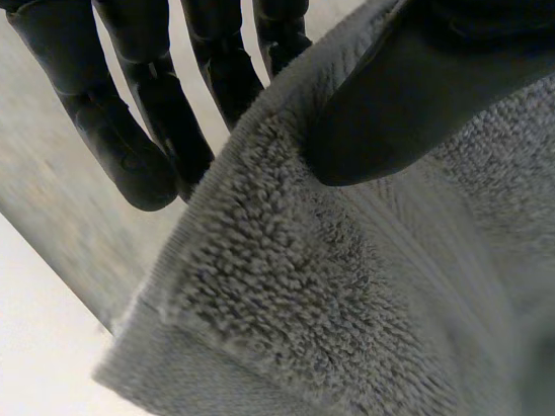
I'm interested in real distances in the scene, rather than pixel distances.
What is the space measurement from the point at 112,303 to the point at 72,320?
0.064m

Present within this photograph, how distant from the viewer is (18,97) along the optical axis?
0.639 meters

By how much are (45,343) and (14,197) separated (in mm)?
246

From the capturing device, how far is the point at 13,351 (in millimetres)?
532

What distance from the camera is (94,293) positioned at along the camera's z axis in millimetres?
640

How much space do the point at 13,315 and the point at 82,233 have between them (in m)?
0.154

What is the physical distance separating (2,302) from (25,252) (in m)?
0.091

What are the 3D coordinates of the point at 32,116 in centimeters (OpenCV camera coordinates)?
(-40.4, -15.1, 64.0)

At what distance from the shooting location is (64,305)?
0.612 meters

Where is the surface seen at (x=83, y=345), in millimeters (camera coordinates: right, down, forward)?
(-298, 212, 595)

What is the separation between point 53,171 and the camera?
64.0 centimetres

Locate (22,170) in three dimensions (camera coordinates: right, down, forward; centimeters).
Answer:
(-42.0, -6.2, 63.7)

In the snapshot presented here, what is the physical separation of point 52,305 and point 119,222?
0.531ft

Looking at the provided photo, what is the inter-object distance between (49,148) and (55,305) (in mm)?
255

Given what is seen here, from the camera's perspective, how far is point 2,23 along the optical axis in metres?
0.641

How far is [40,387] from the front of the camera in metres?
0.527

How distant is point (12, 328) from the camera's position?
0.547 metres

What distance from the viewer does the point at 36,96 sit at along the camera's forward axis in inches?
25.23
